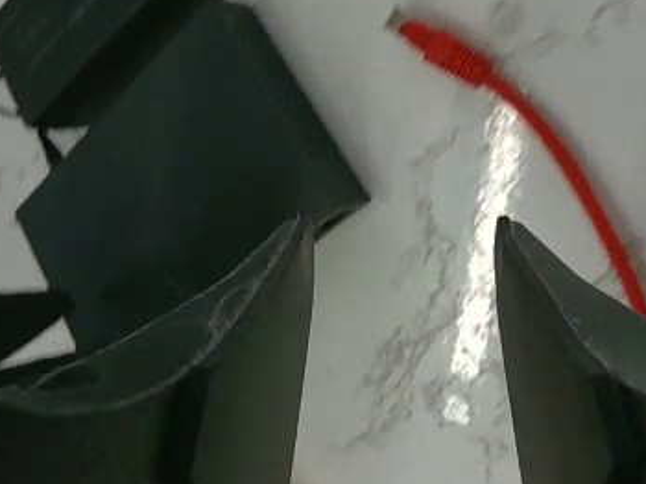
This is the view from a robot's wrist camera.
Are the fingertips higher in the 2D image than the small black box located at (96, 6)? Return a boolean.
False.
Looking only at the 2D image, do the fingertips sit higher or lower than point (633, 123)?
Lower.
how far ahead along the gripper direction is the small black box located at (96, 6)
Roughly 153 mm.
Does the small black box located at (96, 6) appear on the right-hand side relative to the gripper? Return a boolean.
False
